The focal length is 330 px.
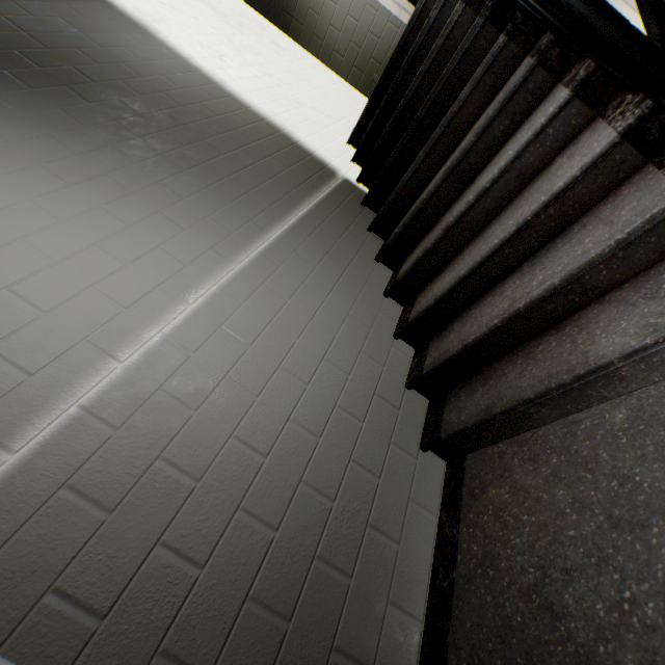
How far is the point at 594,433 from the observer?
1.13 meters

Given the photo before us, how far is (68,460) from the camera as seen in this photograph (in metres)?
1.05

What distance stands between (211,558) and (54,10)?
3.65 meters

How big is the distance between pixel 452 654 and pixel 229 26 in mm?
5515

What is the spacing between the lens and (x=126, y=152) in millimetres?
1920

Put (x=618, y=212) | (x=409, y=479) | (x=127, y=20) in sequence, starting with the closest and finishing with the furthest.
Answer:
(x=618, y=212) < (x=409, y=479) < (x=127, y=20)

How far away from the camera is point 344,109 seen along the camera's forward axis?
403 centimetres

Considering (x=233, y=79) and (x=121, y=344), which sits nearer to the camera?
(x=121, y=344)

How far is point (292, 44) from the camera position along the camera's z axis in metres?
4.52

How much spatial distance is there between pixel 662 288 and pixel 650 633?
919 mm

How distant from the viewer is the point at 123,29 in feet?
8.75

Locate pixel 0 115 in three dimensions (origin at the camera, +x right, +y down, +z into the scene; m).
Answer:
(-1.65, -1.08, 1.66)

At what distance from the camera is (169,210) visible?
183 centimetres

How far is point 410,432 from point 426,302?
2.37ft

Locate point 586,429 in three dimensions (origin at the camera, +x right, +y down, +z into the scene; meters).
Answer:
(0.89, 0.34, 1.17)

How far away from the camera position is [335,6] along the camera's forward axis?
4230mm

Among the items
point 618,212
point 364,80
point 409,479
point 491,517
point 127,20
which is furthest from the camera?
point 364,80

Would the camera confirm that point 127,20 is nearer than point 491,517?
No

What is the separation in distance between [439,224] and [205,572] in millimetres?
2014

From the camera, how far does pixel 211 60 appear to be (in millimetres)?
3092

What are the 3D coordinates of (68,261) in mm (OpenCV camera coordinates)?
(-1117, -301, 1404)

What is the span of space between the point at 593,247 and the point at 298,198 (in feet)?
6.22
